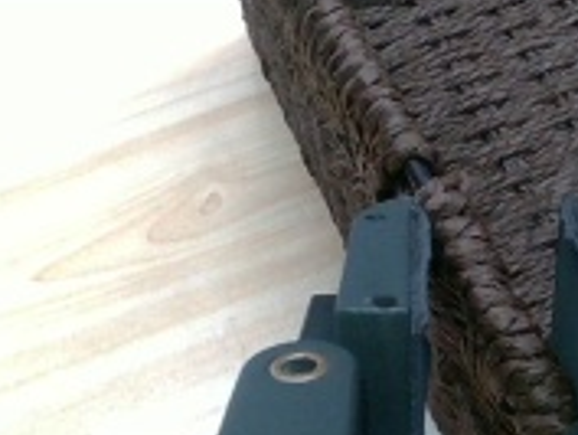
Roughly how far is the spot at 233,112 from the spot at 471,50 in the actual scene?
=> approximately 9.1 cm
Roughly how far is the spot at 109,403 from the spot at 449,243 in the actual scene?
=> approximately 14.9 cm
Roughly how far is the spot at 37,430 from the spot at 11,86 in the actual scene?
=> approximately 13.9 cm
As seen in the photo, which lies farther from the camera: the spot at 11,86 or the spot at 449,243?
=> the spot at 11,86
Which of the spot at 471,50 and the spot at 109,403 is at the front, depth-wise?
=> the spot at 109,403
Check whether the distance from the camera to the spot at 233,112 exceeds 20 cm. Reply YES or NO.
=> YES
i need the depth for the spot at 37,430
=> approximately 22.8 cm
